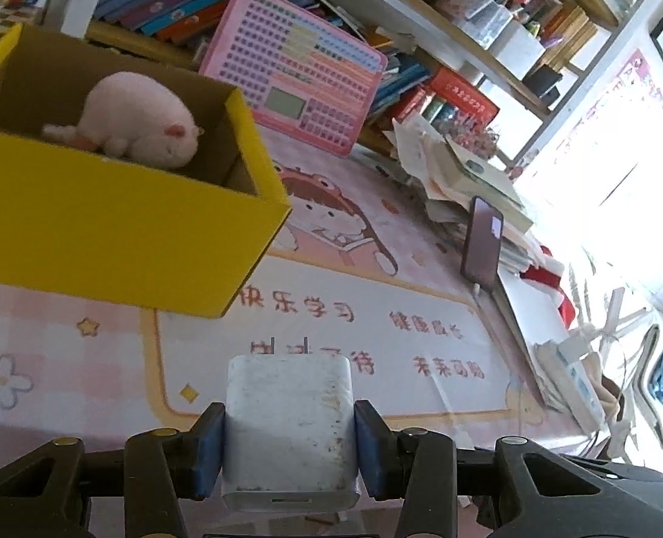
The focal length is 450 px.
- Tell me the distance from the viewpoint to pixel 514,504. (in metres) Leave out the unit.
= 0.070
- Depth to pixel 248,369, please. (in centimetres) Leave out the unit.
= 13.0
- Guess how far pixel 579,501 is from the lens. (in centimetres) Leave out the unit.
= 6.4
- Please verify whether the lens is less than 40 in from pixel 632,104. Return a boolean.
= False
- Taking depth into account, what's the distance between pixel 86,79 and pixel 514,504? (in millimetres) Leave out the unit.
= 452
